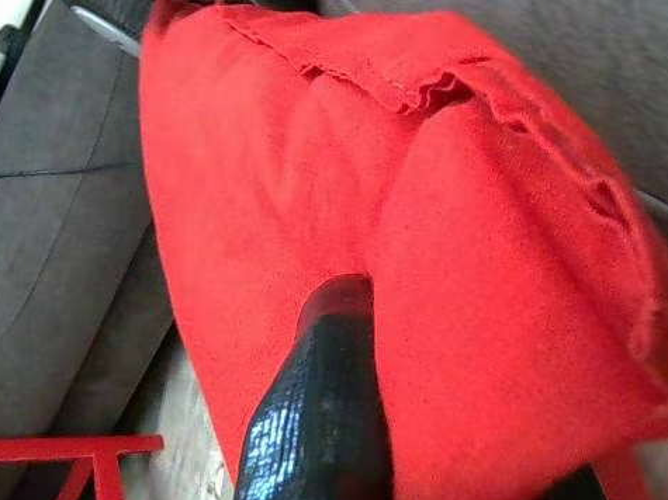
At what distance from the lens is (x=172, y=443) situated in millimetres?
1072

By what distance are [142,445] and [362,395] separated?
1.131 metres

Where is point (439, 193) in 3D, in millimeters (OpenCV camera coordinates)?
(12, -7, 66)

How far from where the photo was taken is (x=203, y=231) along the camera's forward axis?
16.0 centimetres

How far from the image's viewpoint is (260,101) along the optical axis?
0.136 m

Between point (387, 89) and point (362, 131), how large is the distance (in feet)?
0.040

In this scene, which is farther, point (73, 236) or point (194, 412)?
point (194, 412)

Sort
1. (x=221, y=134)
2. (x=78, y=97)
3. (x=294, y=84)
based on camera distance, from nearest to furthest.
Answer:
(x=294, y=84), (x=221, y=134), (x=78, y=97)

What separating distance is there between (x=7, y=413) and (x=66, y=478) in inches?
8.11

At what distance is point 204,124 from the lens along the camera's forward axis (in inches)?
7.33

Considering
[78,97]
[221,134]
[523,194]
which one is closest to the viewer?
[523,194]

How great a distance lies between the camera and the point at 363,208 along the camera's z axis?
9.6cm

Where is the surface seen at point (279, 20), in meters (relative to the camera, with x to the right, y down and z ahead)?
(-0.018, -0.076, 0.186)

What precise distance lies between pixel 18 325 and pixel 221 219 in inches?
35.13

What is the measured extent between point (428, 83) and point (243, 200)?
68 millimetres

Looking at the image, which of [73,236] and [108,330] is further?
[108,330]

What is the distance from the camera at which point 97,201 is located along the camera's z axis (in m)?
0.851

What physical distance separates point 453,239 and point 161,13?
0.264m

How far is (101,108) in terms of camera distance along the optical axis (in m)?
0.796

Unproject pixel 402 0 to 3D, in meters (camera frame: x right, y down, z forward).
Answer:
(0.023, -0.083, 0.186)

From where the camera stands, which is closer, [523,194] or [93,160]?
[523,194]

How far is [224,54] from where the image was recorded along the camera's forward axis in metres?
0.195

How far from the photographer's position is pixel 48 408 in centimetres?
99.5
